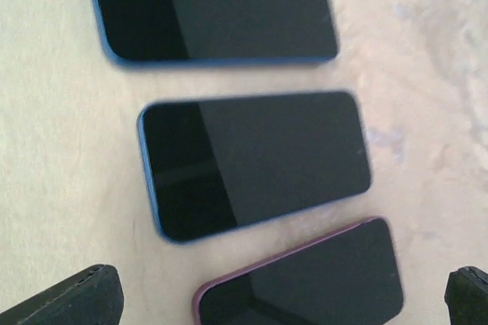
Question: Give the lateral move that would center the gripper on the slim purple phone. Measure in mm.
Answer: 4 millimeters left

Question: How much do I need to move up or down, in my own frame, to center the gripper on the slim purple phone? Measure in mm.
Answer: 95 millimeters down

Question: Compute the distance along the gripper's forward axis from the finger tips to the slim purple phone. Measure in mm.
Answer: 71 millimeters

